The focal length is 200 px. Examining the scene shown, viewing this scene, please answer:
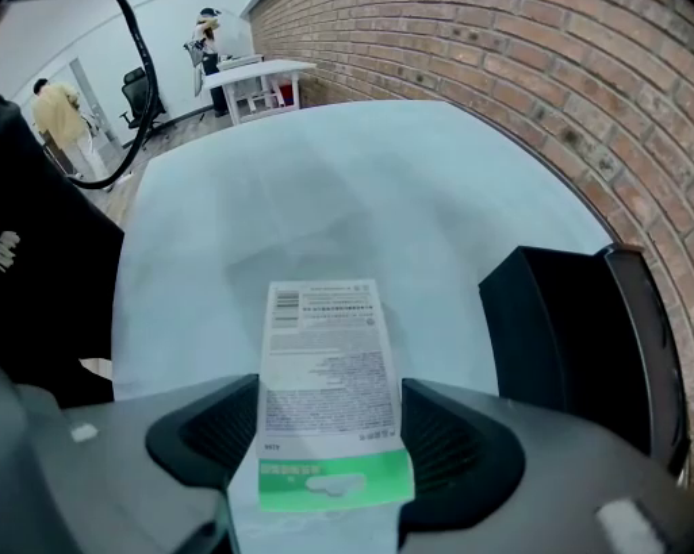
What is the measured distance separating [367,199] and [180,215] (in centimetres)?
21.0

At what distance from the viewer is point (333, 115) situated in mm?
323

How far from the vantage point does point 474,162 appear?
0.268 meters

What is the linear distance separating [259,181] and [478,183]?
0.282 metres

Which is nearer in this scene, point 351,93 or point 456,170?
point 456,170

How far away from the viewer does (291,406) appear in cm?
7.9

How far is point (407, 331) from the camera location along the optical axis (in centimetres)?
14.0

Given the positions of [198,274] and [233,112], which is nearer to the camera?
[198,274]

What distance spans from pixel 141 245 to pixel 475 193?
0.400 metres

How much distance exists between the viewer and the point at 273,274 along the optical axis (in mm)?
155

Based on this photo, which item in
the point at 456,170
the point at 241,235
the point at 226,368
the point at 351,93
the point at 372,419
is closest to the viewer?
the point at 372,419

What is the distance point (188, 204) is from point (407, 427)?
286mm

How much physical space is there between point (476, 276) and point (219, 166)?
1.091ft

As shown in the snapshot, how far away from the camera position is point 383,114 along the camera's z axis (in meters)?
0.340

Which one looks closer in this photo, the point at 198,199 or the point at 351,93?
the point at 198,199

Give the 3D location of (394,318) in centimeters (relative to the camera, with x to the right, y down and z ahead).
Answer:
(3.4, 3.0, 14.4)

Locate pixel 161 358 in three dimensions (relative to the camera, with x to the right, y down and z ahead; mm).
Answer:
(-140, 63, 113)

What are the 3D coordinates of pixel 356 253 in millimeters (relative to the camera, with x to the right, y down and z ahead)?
(8, -20, 169)

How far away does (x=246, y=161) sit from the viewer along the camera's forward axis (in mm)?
235

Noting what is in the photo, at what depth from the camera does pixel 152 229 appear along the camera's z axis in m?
0.174

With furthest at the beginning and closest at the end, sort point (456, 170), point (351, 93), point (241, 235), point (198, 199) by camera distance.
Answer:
point (351, 93)
point (456, 170)
point (198, 199)
point (241, 235)

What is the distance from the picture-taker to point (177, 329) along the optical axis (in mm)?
126

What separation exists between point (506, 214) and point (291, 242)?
0.253m
